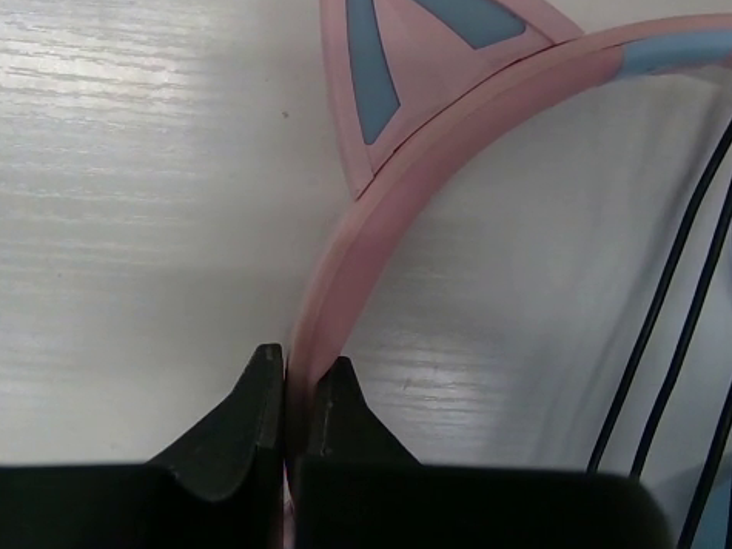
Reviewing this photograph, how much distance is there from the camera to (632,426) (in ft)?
0.616

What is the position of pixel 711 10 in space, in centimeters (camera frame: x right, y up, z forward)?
(8.6, 6.6, 15.7)

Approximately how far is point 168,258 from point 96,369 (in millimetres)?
36

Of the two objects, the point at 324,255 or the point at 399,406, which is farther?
the point at 399,406

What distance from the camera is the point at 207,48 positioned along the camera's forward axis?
0.455 ft

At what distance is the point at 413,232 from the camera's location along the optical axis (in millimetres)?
159

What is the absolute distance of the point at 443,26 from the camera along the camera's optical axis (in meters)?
0.120

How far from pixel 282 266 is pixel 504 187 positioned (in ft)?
0.200

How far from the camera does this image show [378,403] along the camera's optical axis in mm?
171

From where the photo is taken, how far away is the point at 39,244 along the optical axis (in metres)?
0.143

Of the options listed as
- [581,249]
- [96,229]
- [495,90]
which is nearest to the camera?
[495,90]

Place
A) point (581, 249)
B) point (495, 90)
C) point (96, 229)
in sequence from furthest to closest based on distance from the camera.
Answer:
1. point (581, 249)
2. point (96, 229)
3. point (495, 90)

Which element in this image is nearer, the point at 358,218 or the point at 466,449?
the point at 358,218

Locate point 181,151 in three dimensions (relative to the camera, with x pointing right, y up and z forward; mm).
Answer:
(-44, 29, 144)

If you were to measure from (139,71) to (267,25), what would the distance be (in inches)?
1.23

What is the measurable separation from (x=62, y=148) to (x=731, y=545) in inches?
7.56

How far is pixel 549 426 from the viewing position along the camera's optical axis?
183mm

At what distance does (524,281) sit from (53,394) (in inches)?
5.12

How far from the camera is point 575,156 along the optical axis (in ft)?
0.529

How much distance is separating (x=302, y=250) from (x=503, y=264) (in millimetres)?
54

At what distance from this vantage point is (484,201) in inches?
6.31

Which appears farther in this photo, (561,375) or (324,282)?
(561,375)

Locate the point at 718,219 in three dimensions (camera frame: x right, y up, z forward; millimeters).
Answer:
(98, 15, 174)
